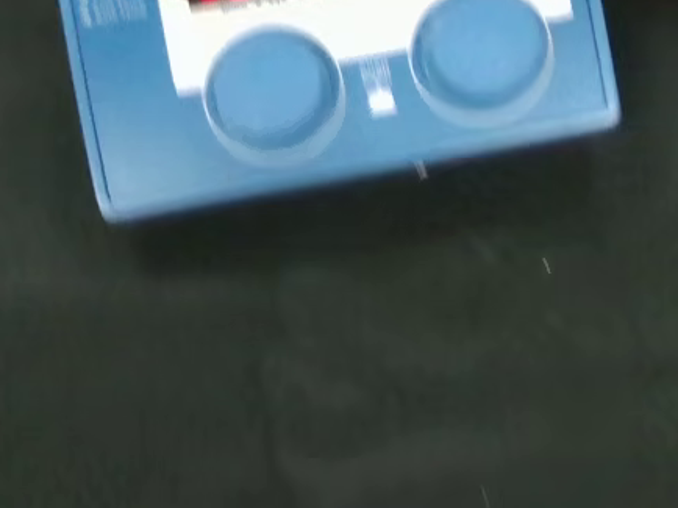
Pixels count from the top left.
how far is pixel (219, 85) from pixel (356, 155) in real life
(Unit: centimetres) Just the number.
4.6
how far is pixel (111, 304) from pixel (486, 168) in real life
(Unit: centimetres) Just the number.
12.6
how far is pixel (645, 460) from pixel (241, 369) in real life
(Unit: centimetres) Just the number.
11.9
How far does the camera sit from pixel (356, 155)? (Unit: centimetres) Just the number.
28.3
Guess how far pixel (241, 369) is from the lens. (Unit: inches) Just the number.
11.3
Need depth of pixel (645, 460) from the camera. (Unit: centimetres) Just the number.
27.1
